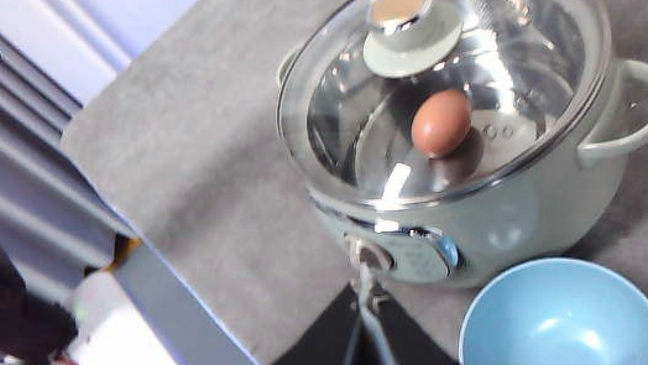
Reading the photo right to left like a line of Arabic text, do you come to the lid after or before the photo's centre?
before
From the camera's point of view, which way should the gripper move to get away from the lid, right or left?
left
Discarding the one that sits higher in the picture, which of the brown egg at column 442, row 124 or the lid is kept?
the brown egg
